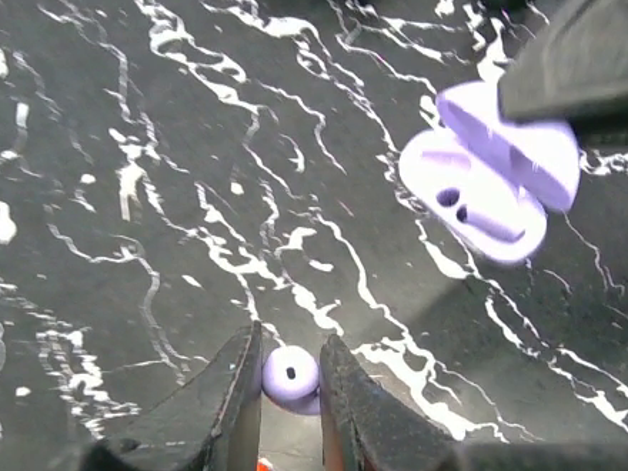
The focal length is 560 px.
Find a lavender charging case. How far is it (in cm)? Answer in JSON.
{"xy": [490, 174], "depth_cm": 15.8}
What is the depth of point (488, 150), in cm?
15.4
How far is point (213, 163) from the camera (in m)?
0.33
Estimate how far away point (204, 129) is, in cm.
33.6
